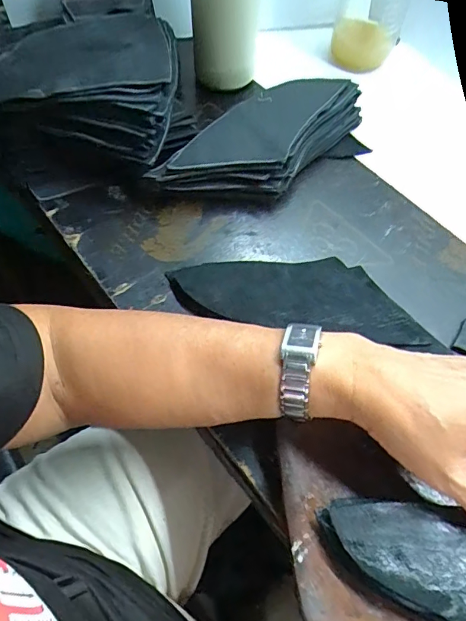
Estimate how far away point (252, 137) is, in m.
0.367
